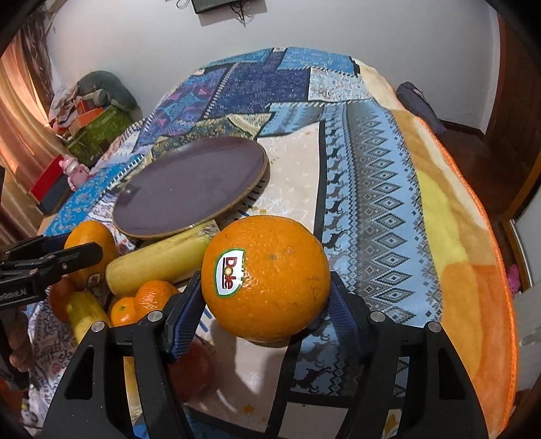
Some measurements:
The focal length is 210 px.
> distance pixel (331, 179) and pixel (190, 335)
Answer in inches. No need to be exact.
6
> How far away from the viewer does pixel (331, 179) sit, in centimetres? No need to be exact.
18
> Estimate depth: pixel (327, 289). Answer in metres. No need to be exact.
0.09
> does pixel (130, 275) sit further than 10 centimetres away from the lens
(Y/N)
Y
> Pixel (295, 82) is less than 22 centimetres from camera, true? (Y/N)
N
